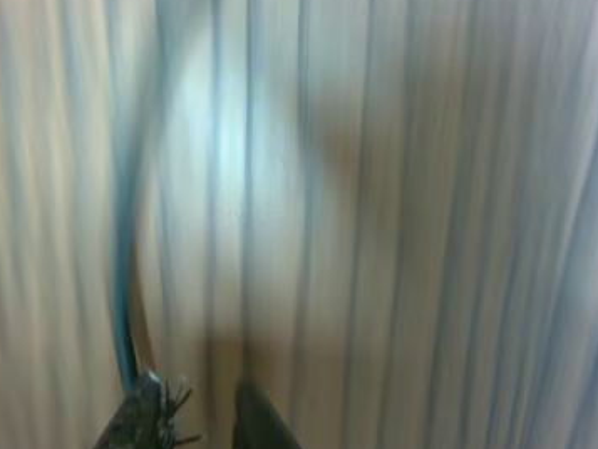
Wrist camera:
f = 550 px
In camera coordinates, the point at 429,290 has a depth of 114 millimetres.
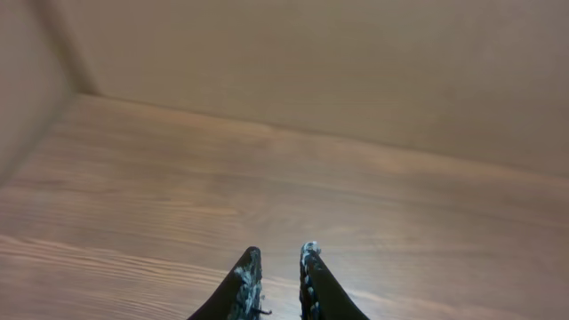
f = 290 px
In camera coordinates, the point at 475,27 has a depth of 510 millimetres.
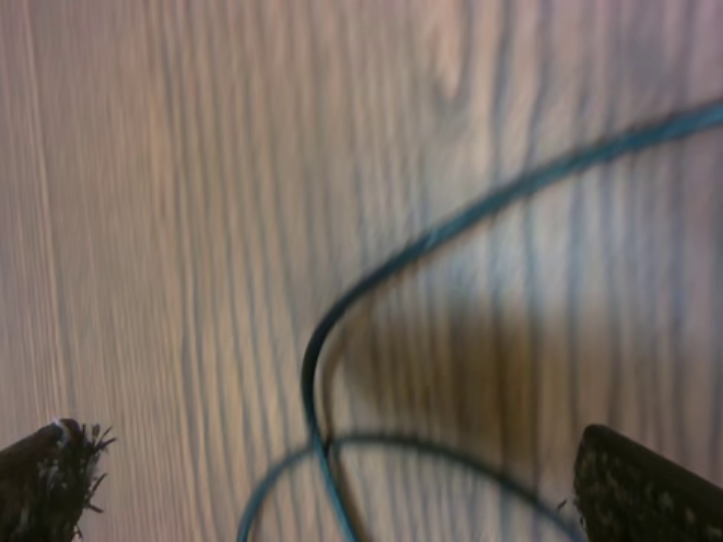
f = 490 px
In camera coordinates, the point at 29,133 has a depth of 243 millimetres.
